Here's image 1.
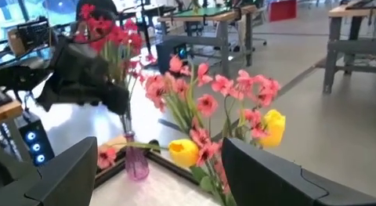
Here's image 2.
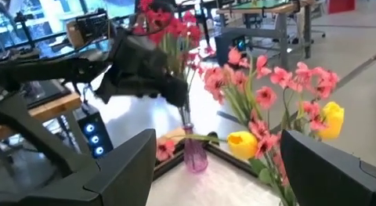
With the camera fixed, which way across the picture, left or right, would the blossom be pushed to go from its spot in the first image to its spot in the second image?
right
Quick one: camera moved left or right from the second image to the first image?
right
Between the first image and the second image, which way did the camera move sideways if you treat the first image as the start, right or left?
left
